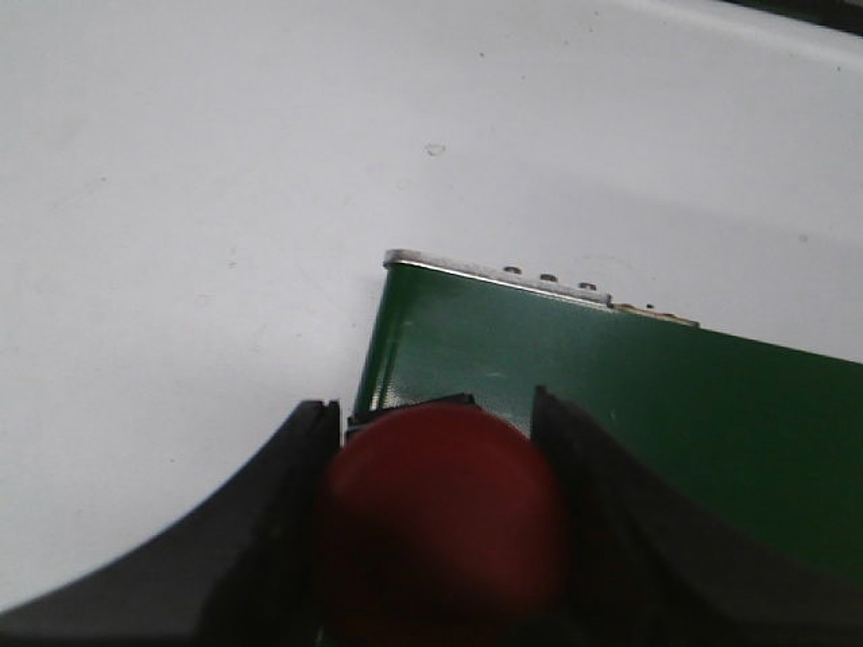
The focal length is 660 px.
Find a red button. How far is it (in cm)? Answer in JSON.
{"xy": [438, 518], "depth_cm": 9.7}
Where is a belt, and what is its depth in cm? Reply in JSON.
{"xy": [647, 406], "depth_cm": 22.8}
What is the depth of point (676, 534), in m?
0.077
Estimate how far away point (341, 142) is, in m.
0.314
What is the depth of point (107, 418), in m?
0.282
